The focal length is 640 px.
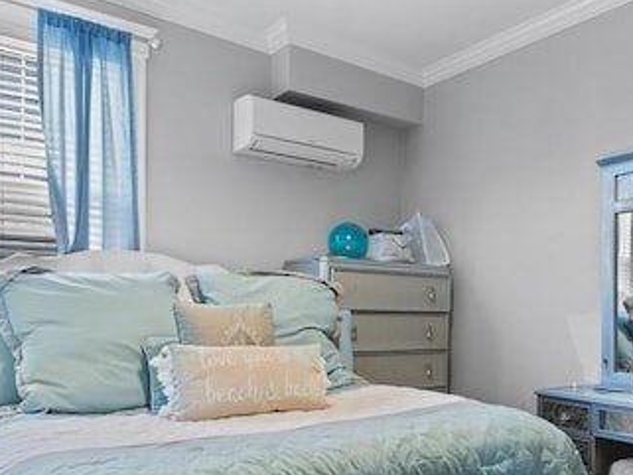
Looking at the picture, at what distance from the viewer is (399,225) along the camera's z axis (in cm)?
413

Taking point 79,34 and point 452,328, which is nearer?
point 79,34

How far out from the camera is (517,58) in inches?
137

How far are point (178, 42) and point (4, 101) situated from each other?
0.88 metres

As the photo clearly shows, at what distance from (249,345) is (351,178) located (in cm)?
196

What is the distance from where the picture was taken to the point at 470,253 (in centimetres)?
366

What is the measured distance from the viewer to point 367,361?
331 centimetres

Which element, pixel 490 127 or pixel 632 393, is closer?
pixel 632 393

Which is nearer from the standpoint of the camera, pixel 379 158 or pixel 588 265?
pixel 588 265

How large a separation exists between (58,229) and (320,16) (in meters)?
1.67

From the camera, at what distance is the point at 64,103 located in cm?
295

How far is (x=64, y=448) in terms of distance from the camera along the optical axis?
1.42m

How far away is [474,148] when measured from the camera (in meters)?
3.69

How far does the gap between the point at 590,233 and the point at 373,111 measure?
145 centimetres

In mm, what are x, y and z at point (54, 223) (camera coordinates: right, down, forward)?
(-1135, -50, 2877)

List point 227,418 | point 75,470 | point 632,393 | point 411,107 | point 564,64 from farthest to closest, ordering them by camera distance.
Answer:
point 411,107 → point 564,64 → point 632,393 → point 227,418 → point 75,470

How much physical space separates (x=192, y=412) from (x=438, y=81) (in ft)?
9.22

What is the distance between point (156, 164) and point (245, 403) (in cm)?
169

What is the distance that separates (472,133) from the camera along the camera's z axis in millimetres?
3710

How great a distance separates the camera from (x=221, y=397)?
1875 mm

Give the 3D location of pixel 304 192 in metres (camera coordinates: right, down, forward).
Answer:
(-0.06, -0.25, 3.74)

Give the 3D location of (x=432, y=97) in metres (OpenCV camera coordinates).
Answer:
(0.73, -0.86, 4.01)

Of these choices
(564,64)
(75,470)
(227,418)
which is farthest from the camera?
(564,64)
